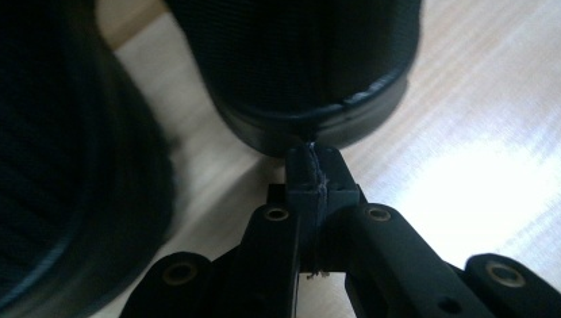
camera range to the surface at (187, 104)	0.138 meters
camera range to the surface at (446, 71)	0.131 meters
camera range to the surface at (498, 72)	0.129 meters
camera range to the surface at (434, 130)	0.127 meters
camera range to the surface at (308, 137)	0.097 meters
